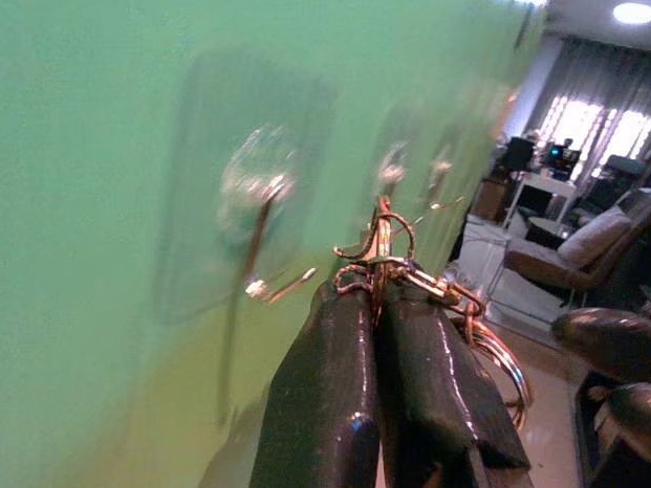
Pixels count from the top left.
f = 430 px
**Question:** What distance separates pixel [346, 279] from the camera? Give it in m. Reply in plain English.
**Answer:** Around 0.098 m.

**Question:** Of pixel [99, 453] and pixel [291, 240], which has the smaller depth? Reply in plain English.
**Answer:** Pixel [99, 453] is in front.

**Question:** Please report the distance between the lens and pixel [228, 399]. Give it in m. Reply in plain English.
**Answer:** About 0.115 m.

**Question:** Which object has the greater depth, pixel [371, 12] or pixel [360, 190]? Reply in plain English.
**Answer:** Pixel [360, 190] is deeper.

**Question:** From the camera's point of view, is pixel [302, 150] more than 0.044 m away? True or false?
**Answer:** true

